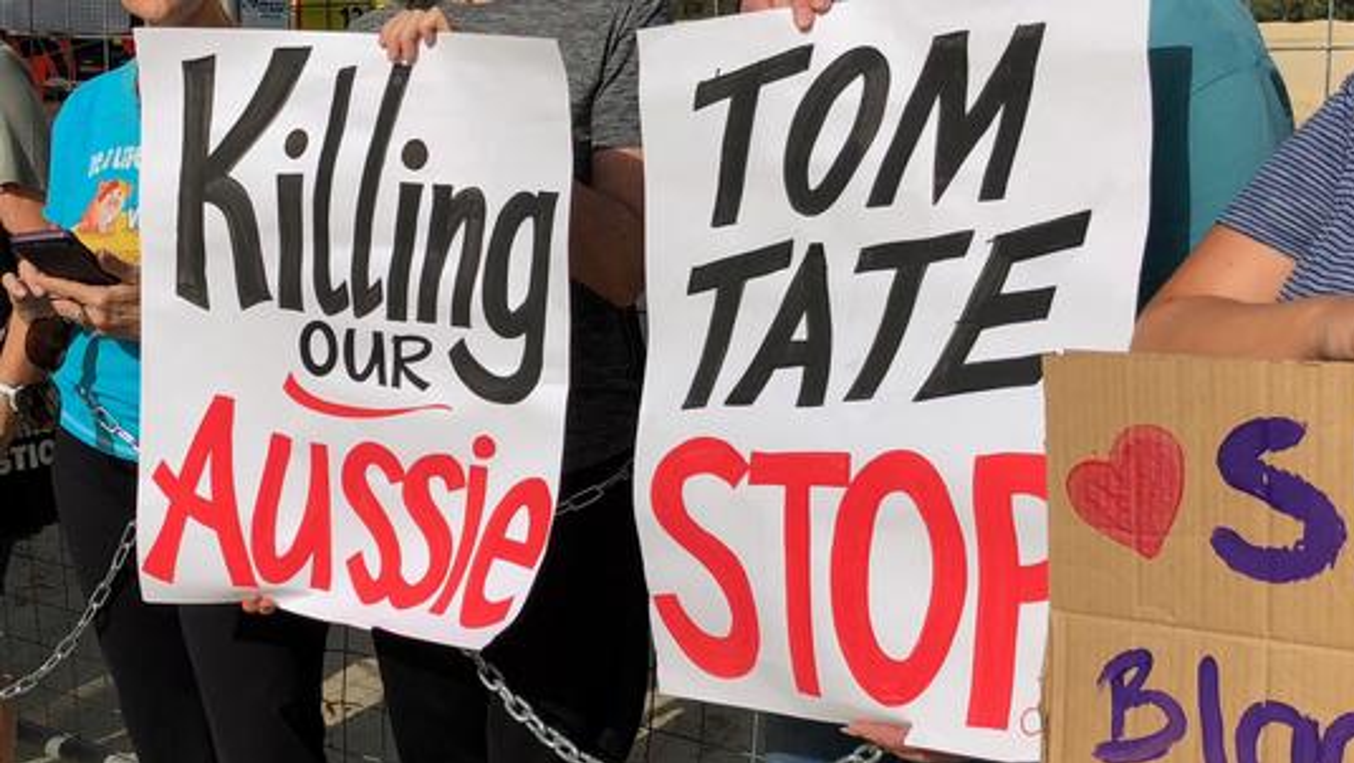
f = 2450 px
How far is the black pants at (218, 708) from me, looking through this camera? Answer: 9.9 feet
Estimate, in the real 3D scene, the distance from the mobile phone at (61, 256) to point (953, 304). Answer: 3.9 feet
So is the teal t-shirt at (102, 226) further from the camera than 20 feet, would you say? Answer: nope
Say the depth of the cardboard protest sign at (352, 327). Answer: 9.1 feet
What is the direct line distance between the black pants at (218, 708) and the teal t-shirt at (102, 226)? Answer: 2.0 feet
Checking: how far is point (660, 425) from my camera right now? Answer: 8.3 feet
